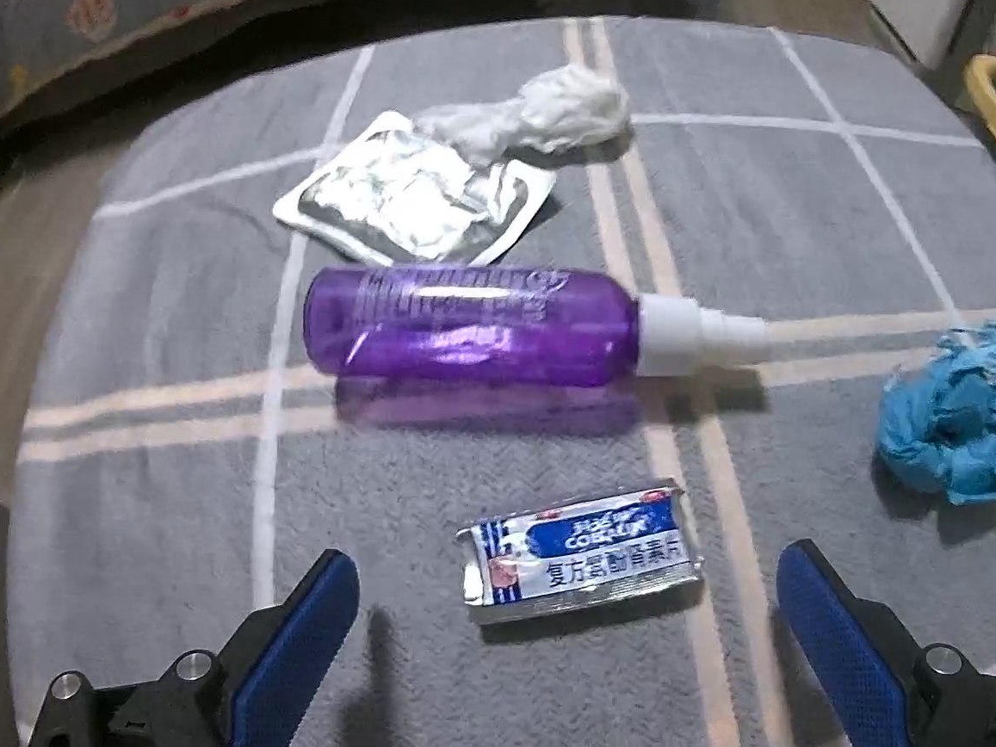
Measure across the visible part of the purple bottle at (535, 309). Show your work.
True size ≈ 2.9 cm
Opposite edges: (532, 383), (537, 268)
Size in the image = sqrt((537 - 532)^2 + (383 - 268)^2) = 115 px
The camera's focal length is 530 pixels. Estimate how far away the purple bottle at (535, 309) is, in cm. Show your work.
Depth = focal length * true size / size in the image = 530 * 2.9 / 115 = 13.4 cm
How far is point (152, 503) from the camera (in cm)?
13.0
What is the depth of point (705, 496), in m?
0.138
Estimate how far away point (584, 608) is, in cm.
12.4
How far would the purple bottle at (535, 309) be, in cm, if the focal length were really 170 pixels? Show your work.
Depth = focal length * true size / size in the image = 170 * 2.9 / 115 = 4.3 cm
